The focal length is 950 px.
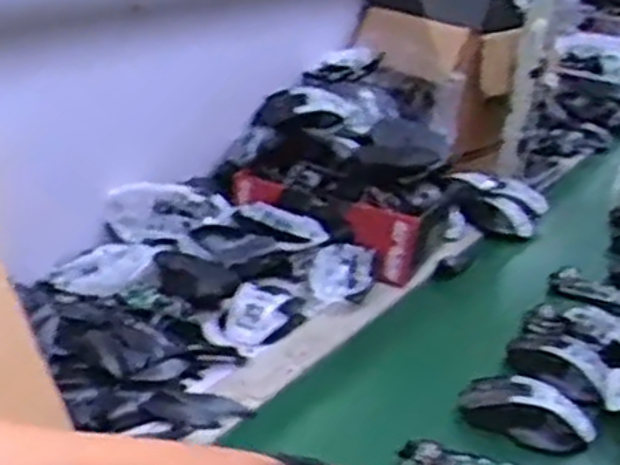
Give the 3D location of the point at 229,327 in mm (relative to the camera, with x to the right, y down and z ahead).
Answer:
(-81, 96, 956)

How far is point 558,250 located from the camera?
134.4cm

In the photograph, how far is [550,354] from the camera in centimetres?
94.2

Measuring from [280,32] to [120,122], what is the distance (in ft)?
0.94

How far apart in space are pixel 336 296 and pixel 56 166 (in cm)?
61.4

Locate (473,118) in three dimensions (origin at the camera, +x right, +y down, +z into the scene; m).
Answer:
(0.232, -0.162, 1.357)

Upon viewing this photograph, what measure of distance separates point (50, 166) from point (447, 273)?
662 mm

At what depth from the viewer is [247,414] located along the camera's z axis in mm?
819

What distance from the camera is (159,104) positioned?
1.39 meters

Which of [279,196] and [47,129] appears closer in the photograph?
[279,196]

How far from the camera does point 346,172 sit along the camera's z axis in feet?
3.81

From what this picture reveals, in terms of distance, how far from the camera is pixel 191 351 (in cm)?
89.2

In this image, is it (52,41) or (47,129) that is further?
(47,129)

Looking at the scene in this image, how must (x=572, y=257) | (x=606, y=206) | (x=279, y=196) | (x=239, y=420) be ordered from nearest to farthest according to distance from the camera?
(x=239, y=420) < (x=279, y=196) < (x=572, y=257) < (x=606, y=206)

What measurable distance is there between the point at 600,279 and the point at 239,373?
52.4cm

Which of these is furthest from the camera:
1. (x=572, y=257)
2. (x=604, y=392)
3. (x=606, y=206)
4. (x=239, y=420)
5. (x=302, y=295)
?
(x=606, y=206)

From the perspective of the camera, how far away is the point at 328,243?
110.3 cm

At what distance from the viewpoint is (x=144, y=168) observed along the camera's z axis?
4.907 ft

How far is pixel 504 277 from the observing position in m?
1.21

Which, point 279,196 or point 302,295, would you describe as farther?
point 279,196

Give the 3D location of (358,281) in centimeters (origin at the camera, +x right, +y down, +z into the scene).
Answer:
(5.3, 5.4, 104.8)

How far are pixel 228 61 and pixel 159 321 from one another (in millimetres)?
527

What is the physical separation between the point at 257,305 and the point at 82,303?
180 mm
